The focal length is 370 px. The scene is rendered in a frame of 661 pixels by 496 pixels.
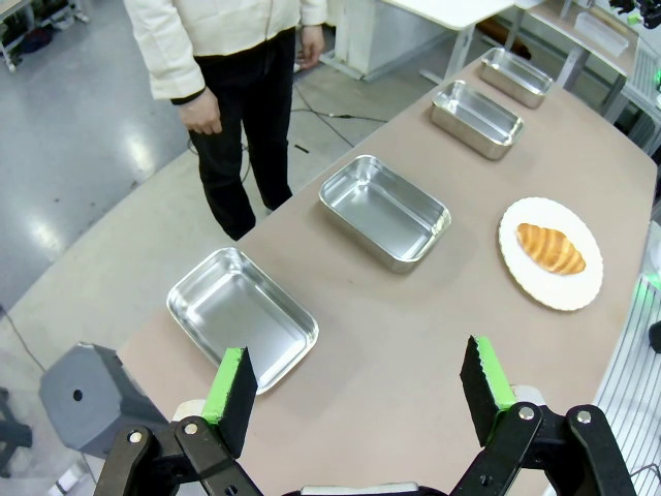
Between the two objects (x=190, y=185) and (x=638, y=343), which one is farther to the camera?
(x=190, y=185)

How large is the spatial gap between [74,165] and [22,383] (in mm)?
1258

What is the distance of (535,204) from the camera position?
621mm

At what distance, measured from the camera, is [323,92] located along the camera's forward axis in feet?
6.917

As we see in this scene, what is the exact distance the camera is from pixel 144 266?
1.532 metres

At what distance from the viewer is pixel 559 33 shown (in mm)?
2590

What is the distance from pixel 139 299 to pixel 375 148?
1.254 metres

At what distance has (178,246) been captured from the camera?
1585mm

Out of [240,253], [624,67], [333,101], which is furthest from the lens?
[333,101]

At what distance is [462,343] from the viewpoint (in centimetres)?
50.5

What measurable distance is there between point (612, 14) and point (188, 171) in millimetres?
2749

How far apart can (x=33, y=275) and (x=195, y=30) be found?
61.64 inches

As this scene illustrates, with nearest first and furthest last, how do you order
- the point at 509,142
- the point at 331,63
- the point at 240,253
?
the point at 240,253, the point at 509,142, the point at 331,63

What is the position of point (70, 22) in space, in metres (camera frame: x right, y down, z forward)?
(-2.864, -2.551, 2.824)

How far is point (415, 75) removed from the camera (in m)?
2.244

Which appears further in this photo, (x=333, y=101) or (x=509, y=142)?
(x=333, y=101)

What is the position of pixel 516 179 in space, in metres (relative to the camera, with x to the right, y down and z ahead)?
(0.367, -0.146, 0.667)

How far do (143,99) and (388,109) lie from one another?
61.30 inches

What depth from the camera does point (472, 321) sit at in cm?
52.2

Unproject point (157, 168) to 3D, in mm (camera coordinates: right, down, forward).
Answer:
(-909, -445, 1796)

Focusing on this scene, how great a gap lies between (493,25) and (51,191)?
11.642 feet

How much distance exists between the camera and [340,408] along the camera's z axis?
455 mm

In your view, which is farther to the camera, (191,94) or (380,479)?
(191,94)
